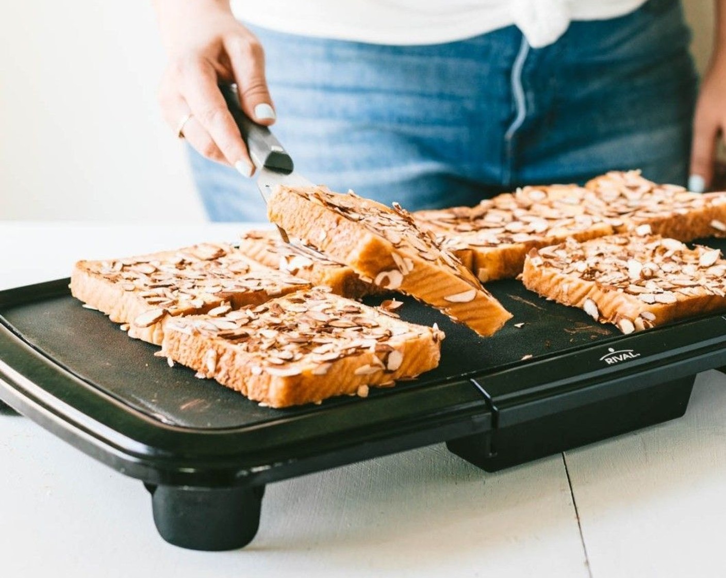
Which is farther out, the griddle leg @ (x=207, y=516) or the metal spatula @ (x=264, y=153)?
the metal spatula
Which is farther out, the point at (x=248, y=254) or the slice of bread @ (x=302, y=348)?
the point at (x=248, y=254)
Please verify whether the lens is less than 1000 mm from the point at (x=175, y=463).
yep
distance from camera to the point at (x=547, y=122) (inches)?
45.3 in
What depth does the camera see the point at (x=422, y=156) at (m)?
1.175 m
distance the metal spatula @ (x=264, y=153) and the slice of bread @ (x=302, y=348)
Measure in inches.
6.6 in
